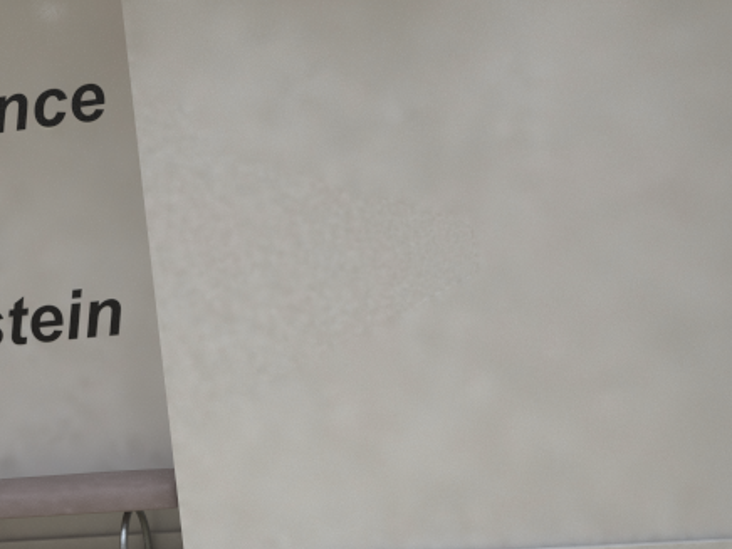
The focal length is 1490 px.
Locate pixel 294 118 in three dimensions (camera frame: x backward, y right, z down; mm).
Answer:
(-7559, -364, -790)

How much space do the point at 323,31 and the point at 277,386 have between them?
1.82 meters

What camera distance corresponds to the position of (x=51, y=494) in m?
8.16

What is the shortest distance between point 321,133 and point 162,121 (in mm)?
835

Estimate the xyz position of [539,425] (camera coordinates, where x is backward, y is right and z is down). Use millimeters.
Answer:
(-7517, 849, 748)

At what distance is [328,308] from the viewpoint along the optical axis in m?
7.60

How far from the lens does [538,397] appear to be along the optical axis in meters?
7.51

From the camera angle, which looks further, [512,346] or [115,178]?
[115,178]

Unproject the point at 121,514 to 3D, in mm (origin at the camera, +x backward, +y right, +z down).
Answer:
(-8705, -1442, 1424)

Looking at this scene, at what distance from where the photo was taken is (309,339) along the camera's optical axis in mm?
7628

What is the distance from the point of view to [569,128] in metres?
7.40

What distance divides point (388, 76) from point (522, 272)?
1177 millimetres

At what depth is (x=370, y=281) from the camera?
757 cm

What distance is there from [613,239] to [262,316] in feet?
5.82

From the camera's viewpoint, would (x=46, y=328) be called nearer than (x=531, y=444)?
No

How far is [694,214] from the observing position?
7.36m

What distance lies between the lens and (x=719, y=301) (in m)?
7.37

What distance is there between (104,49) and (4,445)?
244 centimetres

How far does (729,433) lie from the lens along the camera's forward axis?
7.41m

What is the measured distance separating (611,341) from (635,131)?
1.02 metres

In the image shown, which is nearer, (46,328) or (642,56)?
(642,56)
